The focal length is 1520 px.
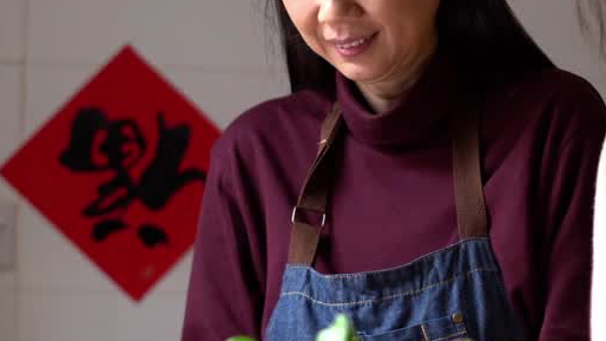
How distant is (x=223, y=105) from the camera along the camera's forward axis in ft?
8.89

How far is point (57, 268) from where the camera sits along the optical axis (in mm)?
2632

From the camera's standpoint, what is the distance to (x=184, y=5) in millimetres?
2731

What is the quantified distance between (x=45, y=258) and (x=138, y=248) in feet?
0.52

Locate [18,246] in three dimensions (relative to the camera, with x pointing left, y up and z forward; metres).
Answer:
(0.49, -0.13, 2.63)

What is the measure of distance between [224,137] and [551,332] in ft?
1.56

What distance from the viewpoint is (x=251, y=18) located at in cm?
274

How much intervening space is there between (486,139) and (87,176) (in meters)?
1.25

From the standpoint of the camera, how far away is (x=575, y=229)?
1.45m

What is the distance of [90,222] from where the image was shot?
2655 millimetres

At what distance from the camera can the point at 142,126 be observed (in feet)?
8.82

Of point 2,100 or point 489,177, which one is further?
point 2,100

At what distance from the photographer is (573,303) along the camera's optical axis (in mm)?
1414

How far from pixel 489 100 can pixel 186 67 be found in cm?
120

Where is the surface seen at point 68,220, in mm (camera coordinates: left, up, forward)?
(406, -86, 2650)

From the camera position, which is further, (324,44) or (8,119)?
(8,119)

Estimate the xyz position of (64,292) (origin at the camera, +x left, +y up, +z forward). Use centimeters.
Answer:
(41, -21, 262)

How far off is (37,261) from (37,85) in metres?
0.31

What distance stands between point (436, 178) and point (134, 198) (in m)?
1.20

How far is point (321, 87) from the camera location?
1.70 meters

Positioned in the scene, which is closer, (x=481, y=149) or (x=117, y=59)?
(x=481, y=149)
